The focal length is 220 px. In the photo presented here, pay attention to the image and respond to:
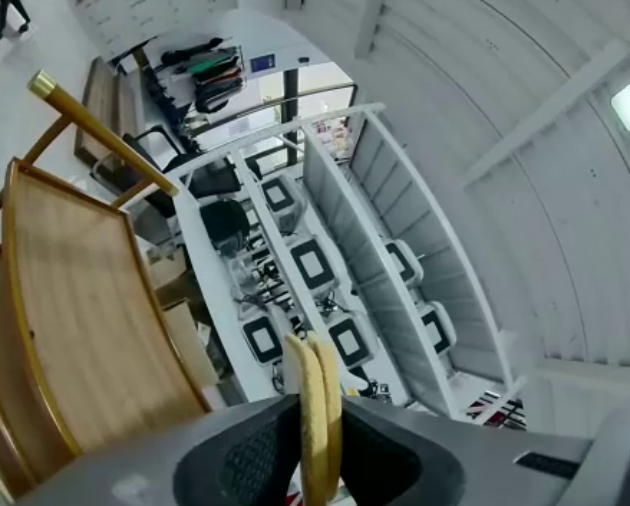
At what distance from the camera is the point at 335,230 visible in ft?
5.125

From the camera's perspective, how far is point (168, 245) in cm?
149.5

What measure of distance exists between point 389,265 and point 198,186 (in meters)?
1.366

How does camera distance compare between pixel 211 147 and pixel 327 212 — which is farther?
pixel 211 147

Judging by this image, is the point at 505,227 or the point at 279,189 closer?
the point at 279,189

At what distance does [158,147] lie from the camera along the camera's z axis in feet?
8.426

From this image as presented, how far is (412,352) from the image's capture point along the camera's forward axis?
1110 millimetres

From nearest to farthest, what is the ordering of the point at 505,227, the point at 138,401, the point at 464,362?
1. the point at 138,401
2. the point at 464,362
3. the point at 505,227

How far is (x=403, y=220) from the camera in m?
1.454

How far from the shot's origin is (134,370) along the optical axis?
251mm

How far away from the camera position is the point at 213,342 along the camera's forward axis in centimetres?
103.7

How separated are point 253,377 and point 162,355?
666 millimetres

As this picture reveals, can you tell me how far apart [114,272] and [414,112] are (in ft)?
8.622

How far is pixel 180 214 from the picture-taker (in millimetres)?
997

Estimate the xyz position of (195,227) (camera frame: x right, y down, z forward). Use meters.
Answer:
(-0.634, -0.150, 1.092)

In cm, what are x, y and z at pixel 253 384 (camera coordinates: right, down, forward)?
(-27.7, 57.5, 83.0)

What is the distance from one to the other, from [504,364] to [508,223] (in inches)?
50.79

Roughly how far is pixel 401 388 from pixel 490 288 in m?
1.285

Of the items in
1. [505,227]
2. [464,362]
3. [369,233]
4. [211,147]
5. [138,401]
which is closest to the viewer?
[138,401]

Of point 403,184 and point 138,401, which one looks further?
point 403,184

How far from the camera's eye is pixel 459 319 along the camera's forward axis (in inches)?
47.70

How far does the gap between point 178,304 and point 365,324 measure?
3.065 ft

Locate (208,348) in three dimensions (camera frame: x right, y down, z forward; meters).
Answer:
(-0.579, 0.501, 1.027)
